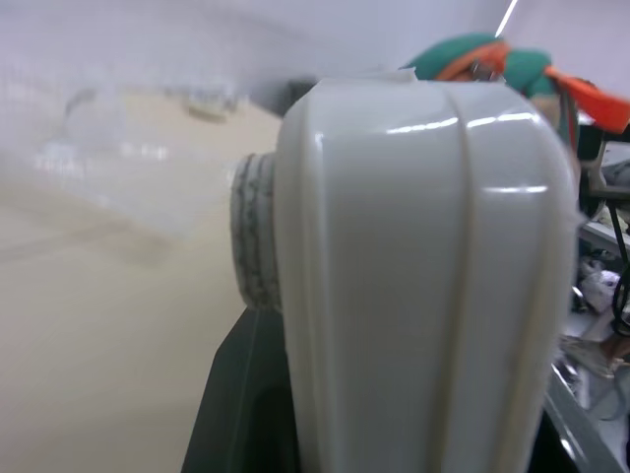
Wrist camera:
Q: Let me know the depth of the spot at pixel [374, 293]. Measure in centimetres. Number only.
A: 5.3
